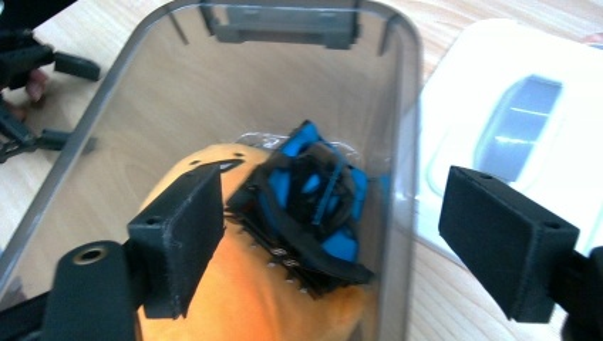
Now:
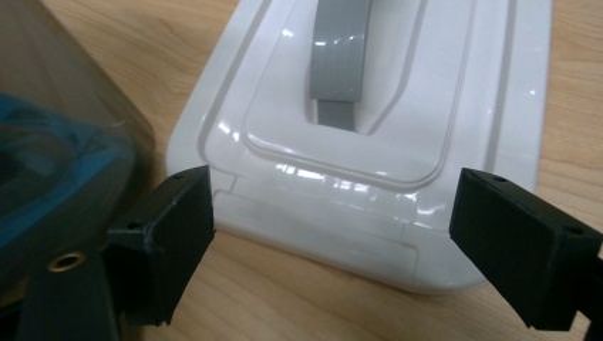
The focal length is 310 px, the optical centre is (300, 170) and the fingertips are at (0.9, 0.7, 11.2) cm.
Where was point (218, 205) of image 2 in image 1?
[416, 221]
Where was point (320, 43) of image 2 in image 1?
[498, 137]
